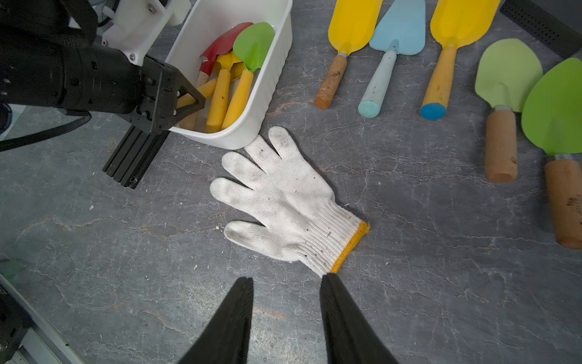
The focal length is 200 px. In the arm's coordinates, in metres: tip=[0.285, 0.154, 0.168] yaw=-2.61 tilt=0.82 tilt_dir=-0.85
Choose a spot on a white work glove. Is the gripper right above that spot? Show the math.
White work glove: pixel (310, 231)
Going straight down, the gripper lands at: (313, 269)
Error right in the image ≈ -0.004 m
Error up in the image ≈ 0.039 m
Image right, in the arm's axes = (cos(yaw), sin(yaw)) = (cos(-2.61), sin(-2.61)) = (-0.862, -0.507)
Image up, in the arm's axes = (-sin(yaw), cos(yaw)) = (0.507, -0.862)
Move = error right * image right + error up * image up = -0.004 * (-0.862, -0.507) + 0.039 * (0.507, -0.862) = (0.023, -0.032) m
Target = tip + move = (0.285, 0.154) + (0.023, -0.032) = (0.308, 0.122) m
Length of the move = sqrt(0.023^2 + (-0.032)^2) = 0.039 m
Lined up (within 0.02 m)? 0.039 >= 0.02, so no
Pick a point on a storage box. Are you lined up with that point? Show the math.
Storage box: pixel (215, 15)
Going straight down, the gripper lands at: (313, 269)
Error right in the image ≈ -0.153 m
Error up in the image ≈ 0.377 m
Image right, in the arm's axes = (cos(yaw), sin(yaw)) = (cos(-2.61), sin(-2.61)) = (-0.862, -0.507)
Image up, in the arm's axes = (-sin(yaw), cos(yaw)) = (0.507, -0.862)
Move = error right * image right + error up * image up = -0.153 * (-0.862, -0.507) + 0.377 * (0.507, -0.862) = (0.323, -0.247) m
Target = tip + move = (0.285, 0.154) + (0.323, -0.247) = (0.608, -0.093) m
Length of the move = sqrt(0.323^2 + (-0.247)^2) = 0.407 m
Lined up (within 0.02 m)? 0.407 >= 0.02, so no
